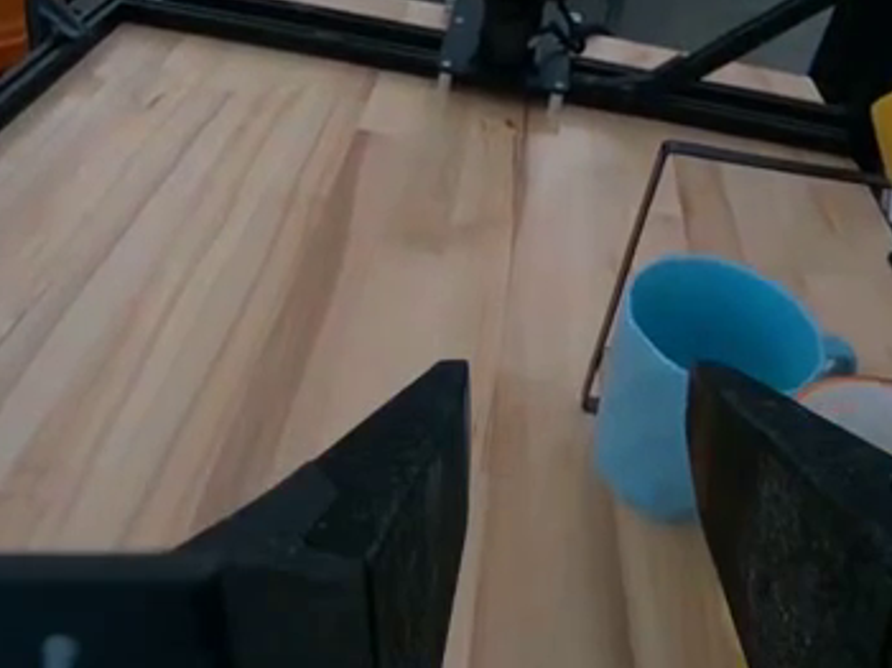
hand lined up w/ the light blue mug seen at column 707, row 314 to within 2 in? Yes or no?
no
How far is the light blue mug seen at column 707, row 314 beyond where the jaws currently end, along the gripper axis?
Approx. 28.2 cm.
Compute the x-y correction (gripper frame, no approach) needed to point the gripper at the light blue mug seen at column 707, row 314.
Right 8.3 cm and down 10.9 cm.
